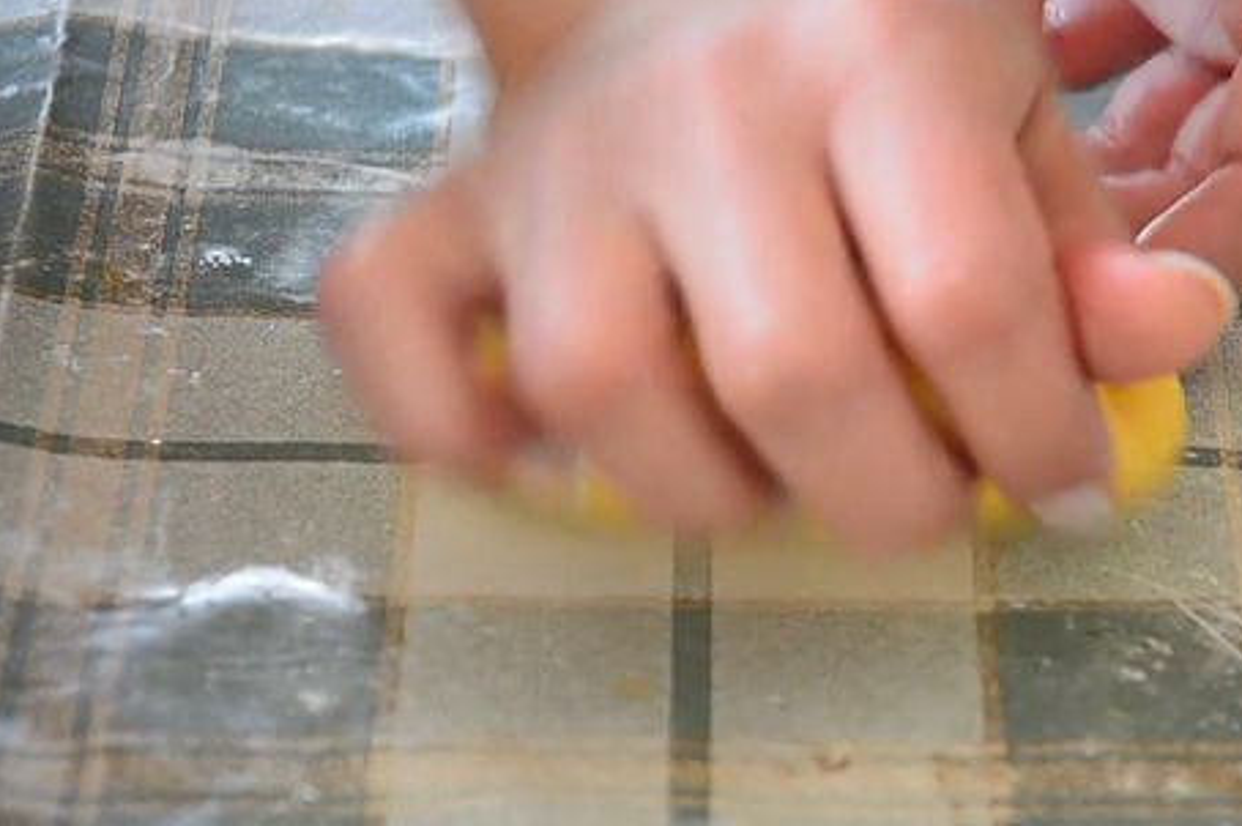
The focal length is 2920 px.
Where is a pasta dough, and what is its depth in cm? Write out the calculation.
Pixel: (999, 518)
Edge pixels: (485, 381), (1180, 452)
Apparent size = sqrt((1180 - 485)**2 + (452 - 381)**2) = 699 px
True size ~ 11.0 cm
Depth = focal length * true size / apparent size = 2920 * 11.0 / 699 = 46.0 cm
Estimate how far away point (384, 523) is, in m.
0.470
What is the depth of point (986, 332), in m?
0.400
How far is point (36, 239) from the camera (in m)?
0.516
